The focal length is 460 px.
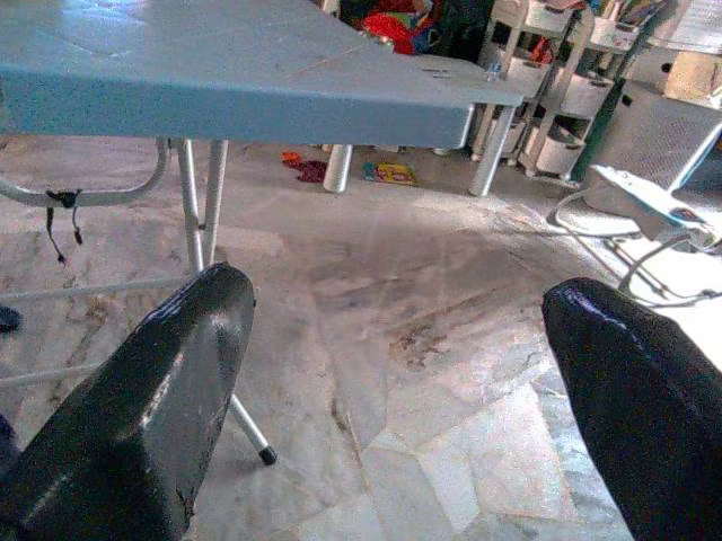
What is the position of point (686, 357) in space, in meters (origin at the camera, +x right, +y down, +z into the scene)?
(0.047, 0.013, 0.066)

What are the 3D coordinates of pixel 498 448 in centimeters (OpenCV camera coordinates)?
(28.8, 38.2, 96.6)

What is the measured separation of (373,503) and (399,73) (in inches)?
28.59

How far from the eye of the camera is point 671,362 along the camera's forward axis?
0.216 feet

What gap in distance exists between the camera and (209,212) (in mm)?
765

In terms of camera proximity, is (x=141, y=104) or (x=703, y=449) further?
(x=141, y=104)

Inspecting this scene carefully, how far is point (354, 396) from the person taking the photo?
1.002m

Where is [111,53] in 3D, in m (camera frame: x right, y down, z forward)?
(-0.185, -0.158, 0.336)

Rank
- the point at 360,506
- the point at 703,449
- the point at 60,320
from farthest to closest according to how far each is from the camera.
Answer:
the point at 60,320 → the point at 360,506 → the point at 703,449

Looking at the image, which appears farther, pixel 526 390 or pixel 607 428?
pixel 526 390

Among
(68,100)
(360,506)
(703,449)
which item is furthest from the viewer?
(360,506)

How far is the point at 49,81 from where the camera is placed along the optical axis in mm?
286

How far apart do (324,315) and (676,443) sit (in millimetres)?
1139

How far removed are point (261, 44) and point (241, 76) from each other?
129 millimetres

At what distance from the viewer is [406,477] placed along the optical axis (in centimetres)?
87.8

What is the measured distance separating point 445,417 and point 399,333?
10.16 inches

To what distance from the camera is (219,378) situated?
8.2 centimetres

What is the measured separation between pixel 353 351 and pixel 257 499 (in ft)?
1.321

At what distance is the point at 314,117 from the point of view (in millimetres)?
370

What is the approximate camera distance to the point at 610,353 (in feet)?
0.253

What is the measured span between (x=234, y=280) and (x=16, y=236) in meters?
1.444

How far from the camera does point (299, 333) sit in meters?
1.122
